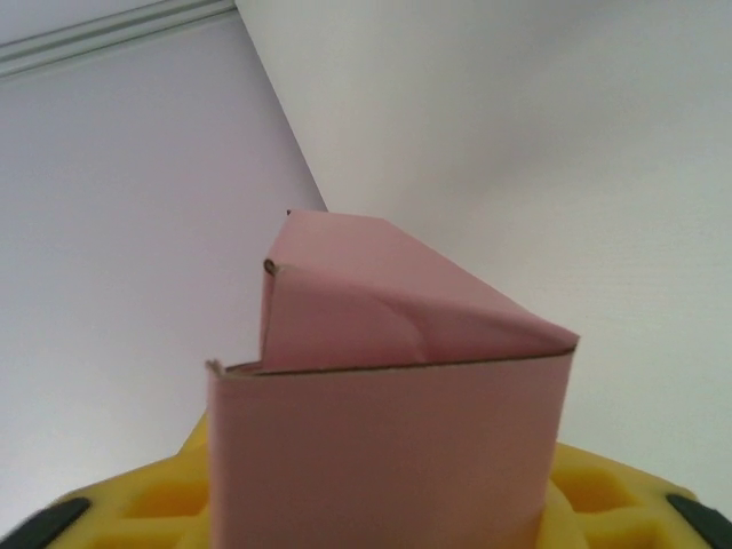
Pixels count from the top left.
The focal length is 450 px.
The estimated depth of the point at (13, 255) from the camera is 65.4 centimeters.
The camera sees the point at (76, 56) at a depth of 66.7 centimeters.
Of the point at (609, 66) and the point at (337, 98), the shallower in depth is the point at (609, 66).
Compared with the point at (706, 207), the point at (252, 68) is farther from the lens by 55.7 centimeters.
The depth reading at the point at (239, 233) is 74.6 centimeters.
